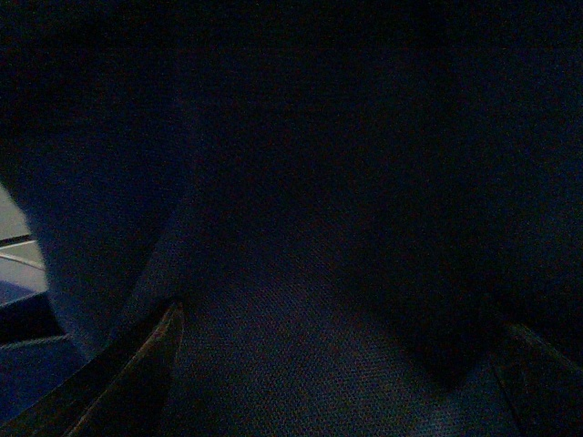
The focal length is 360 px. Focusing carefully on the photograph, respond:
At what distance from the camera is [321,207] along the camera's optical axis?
9.4cm

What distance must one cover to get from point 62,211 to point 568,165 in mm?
126

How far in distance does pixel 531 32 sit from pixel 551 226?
45 millimetres

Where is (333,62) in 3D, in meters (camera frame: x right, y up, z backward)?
(0.011, 0.042, -0.094)

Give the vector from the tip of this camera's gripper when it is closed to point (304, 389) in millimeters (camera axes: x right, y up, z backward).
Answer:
(-5, -17, 15)

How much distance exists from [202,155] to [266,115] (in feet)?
0.064

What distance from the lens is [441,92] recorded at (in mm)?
95

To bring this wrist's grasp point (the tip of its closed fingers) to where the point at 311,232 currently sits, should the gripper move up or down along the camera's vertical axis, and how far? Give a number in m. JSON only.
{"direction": "up", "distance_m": 0.020}

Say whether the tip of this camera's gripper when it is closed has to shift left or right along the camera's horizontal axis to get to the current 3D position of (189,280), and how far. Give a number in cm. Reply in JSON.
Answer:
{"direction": "left", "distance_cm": 3.4}

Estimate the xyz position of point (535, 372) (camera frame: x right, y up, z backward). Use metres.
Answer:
(0.051, -0.031, -0.075)

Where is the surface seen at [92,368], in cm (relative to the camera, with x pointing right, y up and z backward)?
(-3.8, -2.8, -6.9)

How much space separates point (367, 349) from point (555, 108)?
2.79 inches

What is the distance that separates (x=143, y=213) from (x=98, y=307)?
2.9 cm

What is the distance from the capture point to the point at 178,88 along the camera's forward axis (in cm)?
9.2

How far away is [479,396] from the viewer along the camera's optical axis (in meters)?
0.086

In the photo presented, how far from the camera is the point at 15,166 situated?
95 mm

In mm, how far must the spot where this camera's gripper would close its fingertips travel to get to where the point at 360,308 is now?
13

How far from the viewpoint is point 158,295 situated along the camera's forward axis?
0.306 feet

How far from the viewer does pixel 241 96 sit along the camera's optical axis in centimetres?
9.2

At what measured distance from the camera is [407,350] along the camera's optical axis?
0.089 meters

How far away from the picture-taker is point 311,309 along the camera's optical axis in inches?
3.58
